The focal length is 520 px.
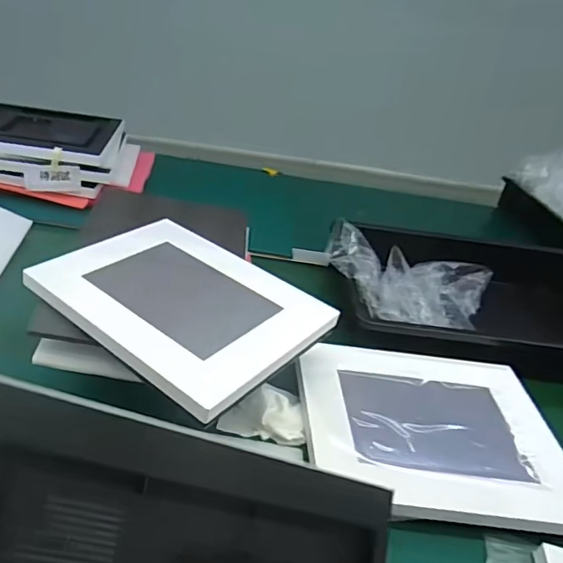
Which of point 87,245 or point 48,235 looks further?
point 48,235

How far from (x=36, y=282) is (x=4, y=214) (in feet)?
1.208

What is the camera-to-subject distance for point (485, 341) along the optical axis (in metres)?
0.815

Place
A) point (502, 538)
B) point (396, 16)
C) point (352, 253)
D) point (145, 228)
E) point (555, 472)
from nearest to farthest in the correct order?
1. point (502, 538)
2. point (555, 472)
3. point (145, 228)
4. point (352, 253)
5. point (396, 16)

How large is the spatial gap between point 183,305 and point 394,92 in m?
1.042

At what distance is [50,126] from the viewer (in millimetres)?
1009

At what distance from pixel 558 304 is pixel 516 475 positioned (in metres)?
0.505

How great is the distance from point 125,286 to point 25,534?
1.360 feet

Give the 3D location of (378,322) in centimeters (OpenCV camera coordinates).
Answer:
(12.4, 6.0, 76.5)

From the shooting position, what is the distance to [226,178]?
141.1 centimetres

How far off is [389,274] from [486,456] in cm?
30.0

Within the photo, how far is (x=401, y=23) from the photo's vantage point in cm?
137.9

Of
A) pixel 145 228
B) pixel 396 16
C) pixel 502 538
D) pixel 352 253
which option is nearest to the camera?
pixel 502 538

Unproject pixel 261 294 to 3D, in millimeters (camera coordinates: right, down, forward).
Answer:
(-31, 18, 665)

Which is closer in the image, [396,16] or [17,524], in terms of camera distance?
[17,524]

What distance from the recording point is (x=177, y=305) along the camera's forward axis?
612 mm

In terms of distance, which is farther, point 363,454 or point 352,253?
point 352,253

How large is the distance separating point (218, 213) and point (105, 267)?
267 millimetres

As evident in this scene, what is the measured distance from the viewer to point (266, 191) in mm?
1456

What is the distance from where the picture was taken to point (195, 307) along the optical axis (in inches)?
24.27

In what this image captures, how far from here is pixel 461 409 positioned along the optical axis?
704 mm

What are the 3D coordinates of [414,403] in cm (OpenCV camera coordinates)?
(16.0, 15.8, 70.2)

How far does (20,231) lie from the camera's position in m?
0.844
